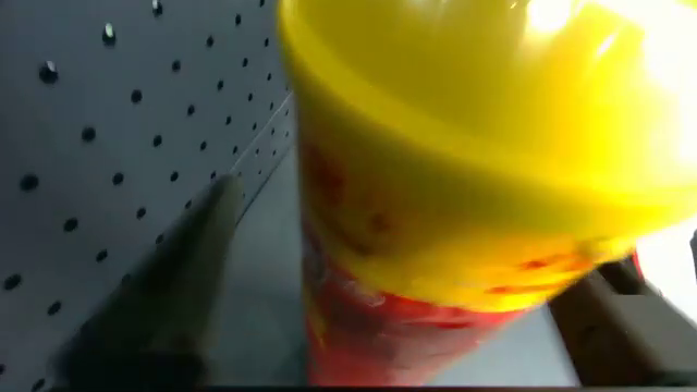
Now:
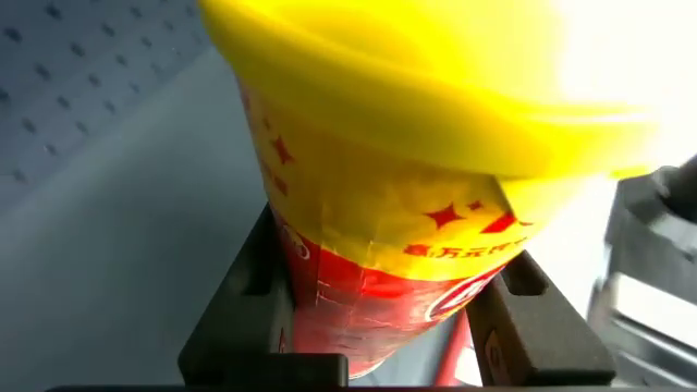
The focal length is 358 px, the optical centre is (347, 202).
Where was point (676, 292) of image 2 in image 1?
out of view
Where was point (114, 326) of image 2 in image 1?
out of view
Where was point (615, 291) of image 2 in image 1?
out of view
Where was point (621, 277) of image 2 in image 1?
out of view
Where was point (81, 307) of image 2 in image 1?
out of view
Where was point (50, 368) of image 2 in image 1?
out of view
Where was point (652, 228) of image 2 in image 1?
out of view
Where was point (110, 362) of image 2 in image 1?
out of view
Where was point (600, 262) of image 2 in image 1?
out of view
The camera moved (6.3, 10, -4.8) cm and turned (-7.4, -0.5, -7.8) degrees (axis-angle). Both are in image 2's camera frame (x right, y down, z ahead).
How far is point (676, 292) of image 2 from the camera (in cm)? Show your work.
Match in image 1: out of view, so can't triangulate
Estimated depth ≈ 40.2 cm
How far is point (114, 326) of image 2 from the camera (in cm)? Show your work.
Match in image 1: out of view, so can't triangulate
Estimated depth ≈ 21.1 cm
